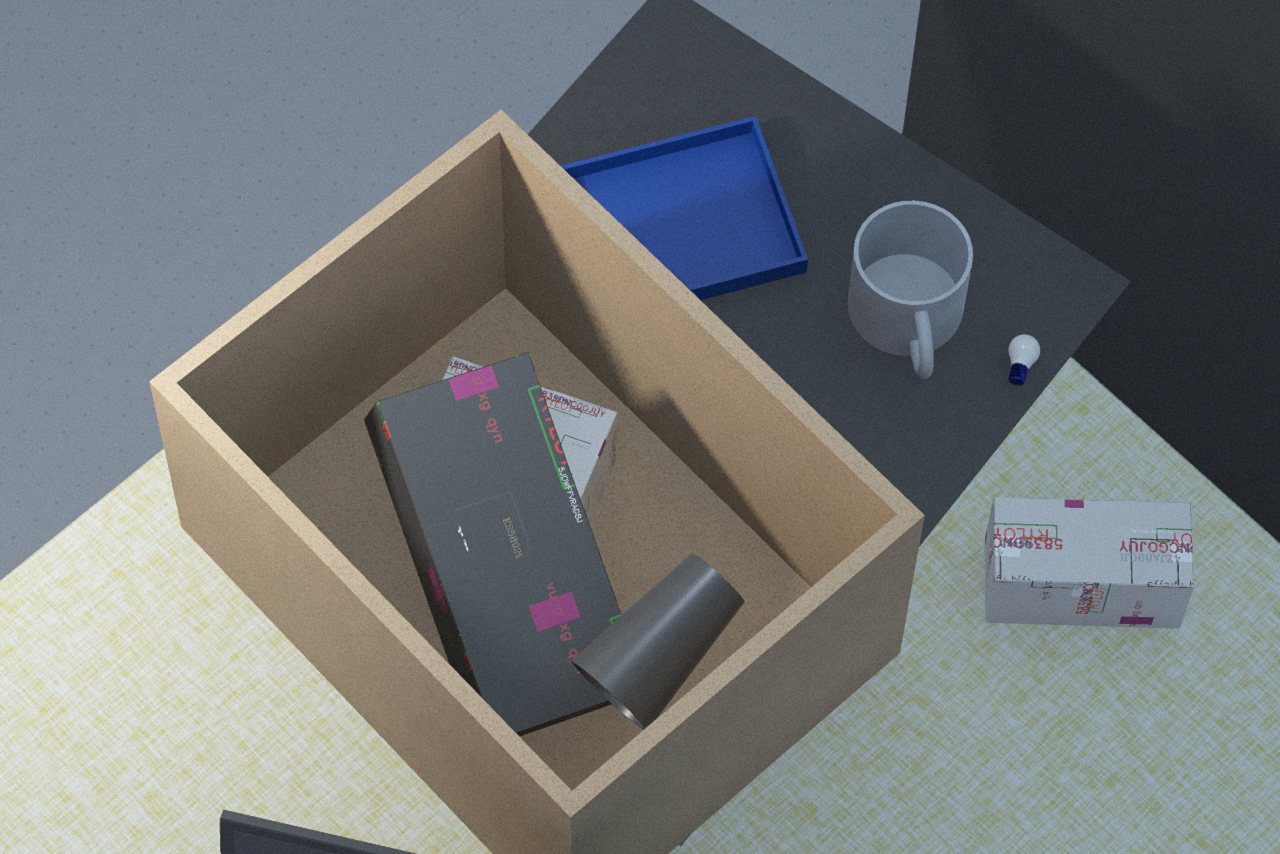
Input: Does the spot at pixel column 479, row 594 fall at a range of less than 200 cm from the camera? (yes/no)
Output: No.
Input: Does the cup at column 660, row 640 fall at a range of less than 100 cm from the camera? (yes/no)
Output: No.
Input: Does the box at column 1088, row 562 fall at a range of less than 500 cm from the camera? (yes/no)
Output: Yes.
Input: Does the spot at pixel column 252, row 286 fall at a range of less than 500 cm from the camera? (yes/no)
Output: Yes.
Input: Does the mug at column 910, row 280 fall at a range of less than 100 cm from the camera? (yes/no)
Output: No.
Input: Does the spot at pixel column 71, row 261 fall at a range of less than 490 cm from the camera? (yes/no)
Output: Yes.
